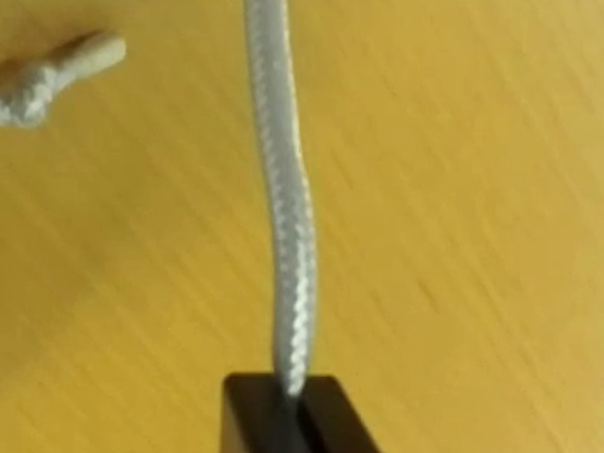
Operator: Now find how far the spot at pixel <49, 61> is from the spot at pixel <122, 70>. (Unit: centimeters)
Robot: around 1.8 cm
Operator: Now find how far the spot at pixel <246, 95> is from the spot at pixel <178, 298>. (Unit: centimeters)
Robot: around 5.0 cm
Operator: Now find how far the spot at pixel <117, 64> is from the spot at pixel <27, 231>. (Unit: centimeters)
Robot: around 4.1 cm
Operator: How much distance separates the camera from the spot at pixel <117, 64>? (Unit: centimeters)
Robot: around 24.3 cm
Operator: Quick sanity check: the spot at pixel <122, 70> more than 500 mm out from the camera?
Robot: no
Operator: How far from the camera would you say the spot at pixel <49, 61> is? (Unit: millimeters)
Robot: around 231 mm
